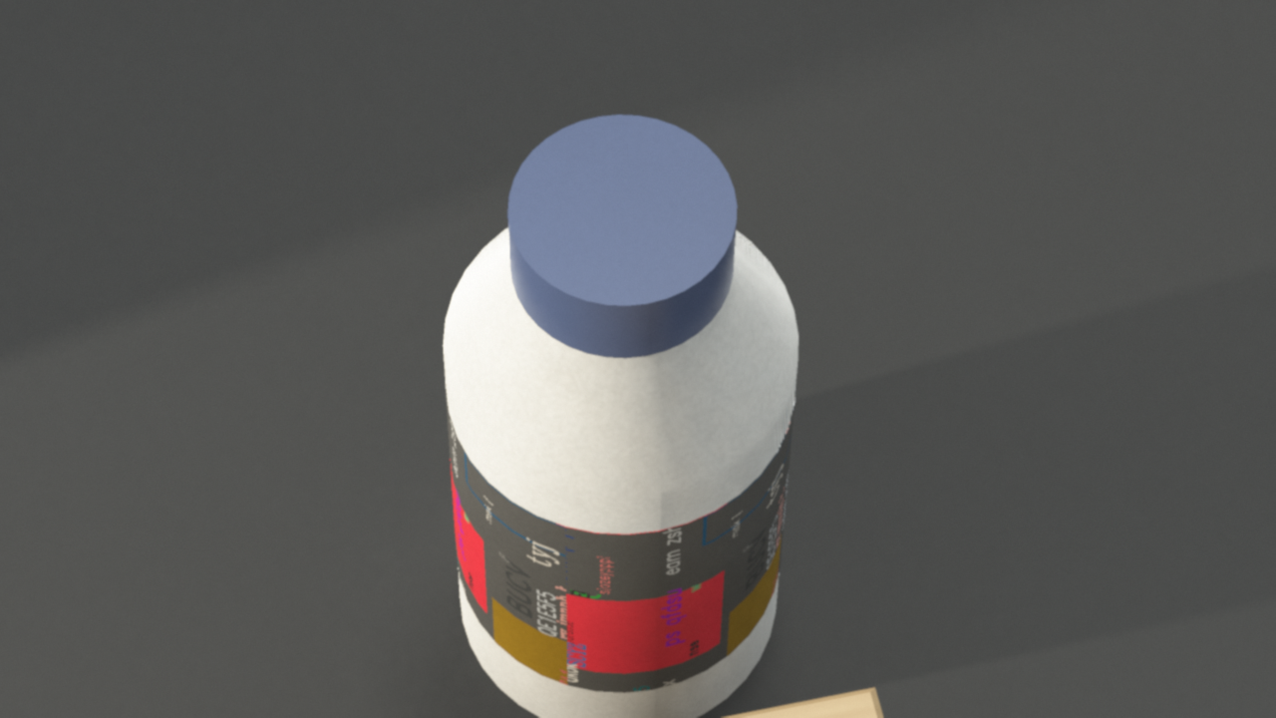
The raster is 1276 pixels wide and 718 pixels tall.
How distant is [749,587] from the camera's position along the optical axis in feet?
1.79

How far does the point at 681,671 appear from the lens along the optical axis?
0.55m

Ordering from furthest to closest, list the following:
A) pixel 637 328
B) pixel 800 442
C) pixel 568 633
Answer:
pixel 800 442
pixel 568 633
pixel 637 328

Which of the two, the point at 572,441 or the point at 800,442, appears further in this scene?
the point at 800,442

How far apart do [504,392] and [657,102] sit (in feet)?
0.45

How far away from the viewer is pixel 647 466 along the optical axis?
0.50 metres

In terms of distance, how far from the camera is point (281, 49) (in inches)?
24.94

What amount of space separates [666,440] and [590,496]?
0.01 meters

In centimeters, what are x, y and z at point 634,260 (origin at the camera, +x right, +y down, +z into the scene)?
(0.0, -1.3, 48.4)

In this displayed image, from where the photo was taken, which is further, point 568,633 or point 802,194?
point 802,194

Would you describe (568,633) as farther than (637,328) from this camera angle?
Yes

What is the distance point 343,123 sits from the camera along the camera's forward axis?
0.63 meters

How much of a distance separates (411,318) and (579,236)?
12.4 centimetres

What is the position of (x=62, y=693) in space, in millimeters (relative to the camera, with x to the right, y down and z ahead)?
(-88, 51, 570)

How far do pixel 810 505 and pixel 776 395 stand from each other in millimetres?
82

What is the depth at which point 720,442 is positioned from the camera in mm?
504

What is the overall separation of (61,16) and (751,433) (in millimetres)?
186

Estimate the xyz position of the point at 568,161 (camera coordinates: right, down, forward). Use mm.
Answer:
(-9, -26, 492)

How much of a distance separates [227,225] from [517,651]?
0.10m

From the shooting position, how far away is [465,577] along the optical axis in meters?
0.56

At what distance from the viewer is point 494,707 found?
0.57m

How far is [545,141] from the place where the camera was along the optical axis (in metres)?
0.49

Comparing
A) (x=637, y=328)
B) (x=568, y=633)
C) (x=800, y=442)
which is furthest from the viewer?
(x=800, y=442)
